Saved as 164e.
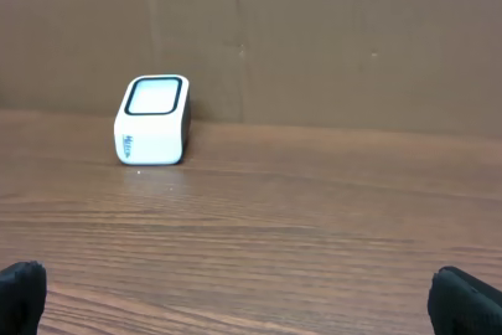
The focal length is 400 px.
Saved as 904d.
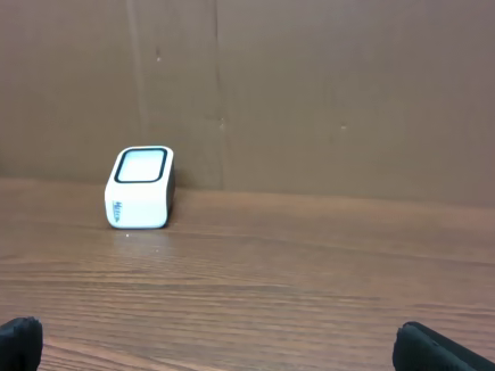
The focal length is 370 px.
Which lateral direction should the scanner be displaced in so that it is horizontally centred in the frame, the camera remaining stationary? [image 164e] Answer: right
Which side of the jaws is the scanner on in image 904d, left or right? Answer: left
